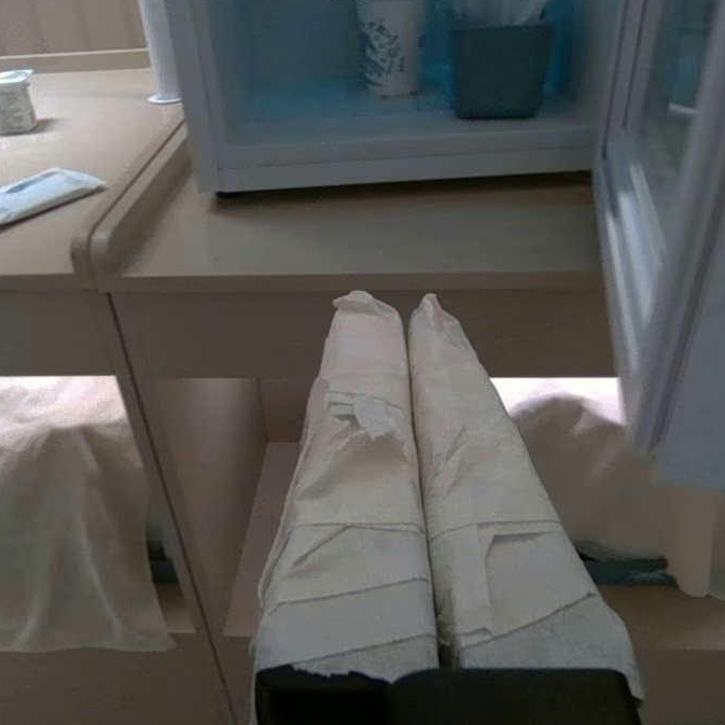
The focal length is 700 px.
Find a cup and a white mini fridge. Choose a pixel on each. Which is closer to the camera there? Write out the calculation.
Cup: at (399, 58), depth ≈ 65.0 cm
White mini fridge: at (720, 101), depth ≈ 22.0 cm
Compare the depths: 22.0 < 65.0
Closer: white mini fridge
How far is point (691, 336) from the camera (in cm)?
26.6
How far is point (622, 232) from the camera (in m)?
0.432
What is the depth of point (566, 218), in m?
0.569
